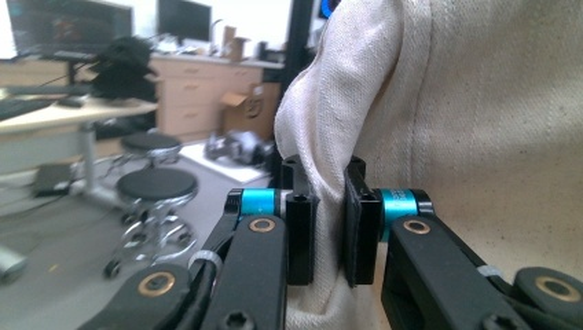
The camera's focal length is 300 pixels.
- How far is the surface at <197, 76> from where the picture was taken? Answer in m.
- roughly 2.90 m
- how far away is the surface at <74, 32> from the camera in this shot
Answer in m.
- roughly 1.44 m
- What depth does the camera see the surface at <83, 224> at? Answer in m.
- roughly 1.55 m
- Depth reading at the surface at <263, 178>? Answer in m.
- roughly 2.46 m
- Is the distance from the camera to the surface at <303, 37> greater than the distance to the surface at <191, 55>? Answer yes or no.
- no
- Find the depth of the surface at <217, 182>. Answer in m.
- roughly 2.30 m
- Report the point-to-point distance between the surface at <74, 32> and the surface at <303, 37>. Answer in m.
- roughly 1.11 m
